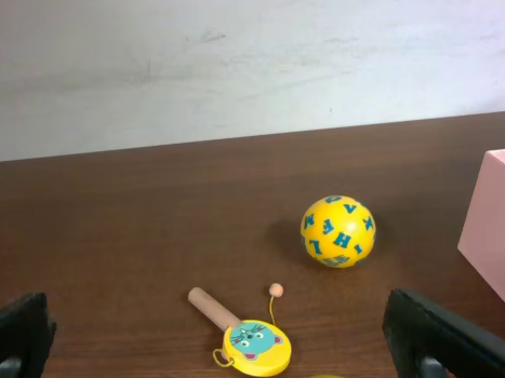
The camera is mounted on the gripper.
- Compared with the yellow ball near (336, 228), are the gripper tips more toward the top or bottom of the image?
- The gripper tips are nearer the bottom of the image than the yellow ball near (336, 228).
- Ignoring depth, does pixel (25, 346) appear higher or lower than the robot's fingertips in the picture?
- Pixel (25, 346) is lower in the picture.
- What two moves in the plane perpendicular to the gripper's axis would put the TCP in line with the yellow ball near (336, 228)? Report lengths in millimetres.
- Move 98mm right and 93mm down.
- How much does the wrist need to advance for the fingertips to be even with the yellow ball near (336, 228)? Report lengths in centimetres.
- The yellow ball near (336, 228) is 18.1cm ahead.
